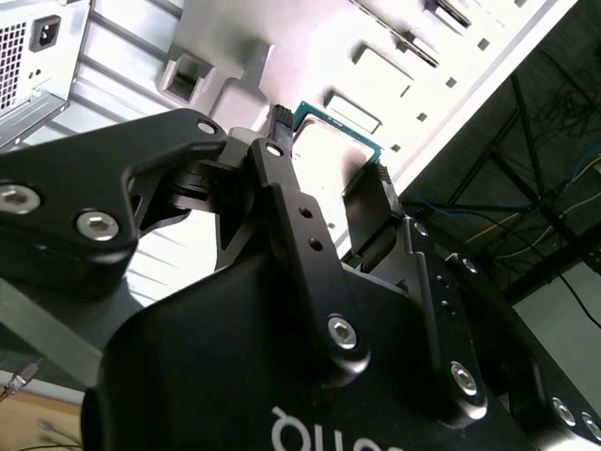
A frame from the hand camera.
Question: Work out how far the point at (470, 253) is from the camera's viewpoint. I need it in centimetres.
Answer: 154.0 cm

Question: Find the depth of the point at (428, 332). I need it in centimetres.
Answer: 8.3 cm

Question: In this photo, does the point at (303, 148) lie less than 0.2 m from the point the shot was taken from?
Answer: Yes

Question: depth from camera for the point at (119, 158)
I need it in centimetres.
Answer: 8.0 cm

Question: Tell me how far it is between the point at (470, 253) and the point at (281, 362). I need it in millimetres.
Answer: 1641 mm

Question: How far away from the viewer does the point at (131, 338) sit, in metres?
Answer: 0.058 m

